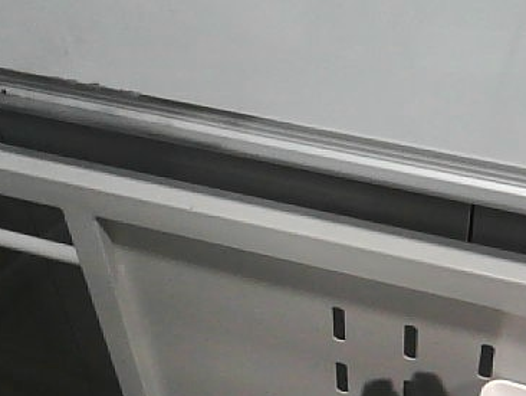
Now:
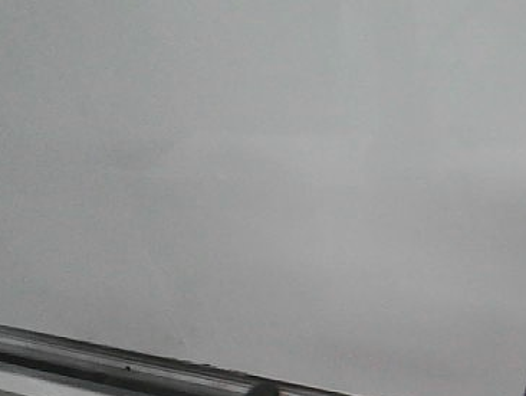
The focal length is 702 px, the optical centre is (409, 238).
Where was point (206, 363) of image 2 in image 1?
[94, 82]
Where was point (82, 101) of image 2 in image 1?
out of view
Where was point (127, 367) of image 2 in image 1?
[2, 91]
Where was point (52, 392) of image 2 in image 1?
out of view
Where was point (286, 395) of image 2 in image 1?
[185, 120]
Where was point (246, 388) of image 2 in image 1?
[139, 112]
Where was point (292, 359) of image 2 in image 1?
[195, 71]
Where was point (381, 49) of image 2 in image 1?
out of view
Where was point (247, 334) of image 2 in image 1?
[145, 36]
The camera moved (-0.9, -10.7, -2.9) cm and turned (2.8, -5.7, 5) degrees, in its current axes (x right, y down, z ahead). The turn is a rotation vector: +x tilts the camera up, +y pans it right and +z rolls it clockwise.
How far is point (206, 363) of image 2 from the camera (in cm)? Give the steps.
Match in image 1: (94, 82)
Lens distortion: small
With the camera's turn undone = (94, 82) rotated by (-2.8, 5.7, -5) degrees = (167, 147)
Parallax in y = 147 - 363 = -216 px
Pixels from centre = 147 - 238 = -91 px
Depth = (focal length * move down - pixels from centre * move ahead) / parallax = (702 * (-10.7) - (-91) * (-2.9)) / (-216) = (-7511.4 - 263.9) / (-216) = -7775.3 / (-216) = 36.0 cm
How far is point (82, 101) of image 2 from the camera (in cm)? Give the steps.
Match in image 1: out of view, so can't triangulate
Depth by eye: about 28.4 cm
